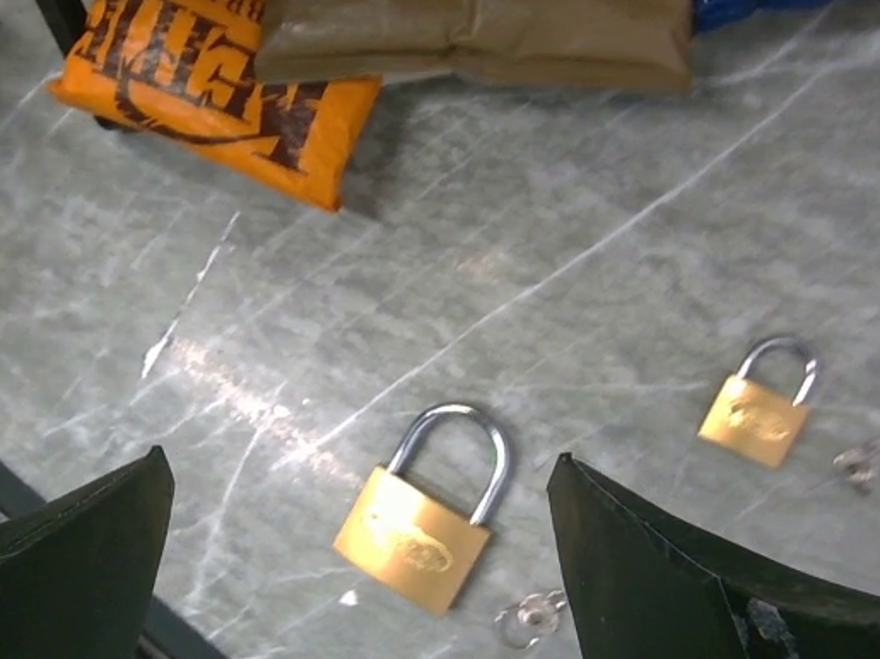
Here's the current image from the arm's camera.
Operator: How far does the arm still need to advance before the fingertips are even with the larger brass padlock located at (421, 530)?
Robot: 78 mm
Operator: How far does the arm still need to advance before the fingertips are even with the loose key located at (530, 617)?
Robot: 45 mm
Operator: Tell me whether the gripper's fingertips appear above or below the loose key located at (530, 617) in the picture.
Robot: above
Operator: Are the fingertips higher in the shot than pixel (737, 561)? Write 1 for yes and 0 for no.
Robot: 1
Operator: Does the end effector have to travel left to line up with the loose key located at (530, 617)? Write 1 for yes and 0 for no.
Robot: 0
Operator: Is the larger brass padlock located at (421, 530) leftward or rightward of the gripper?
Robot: right
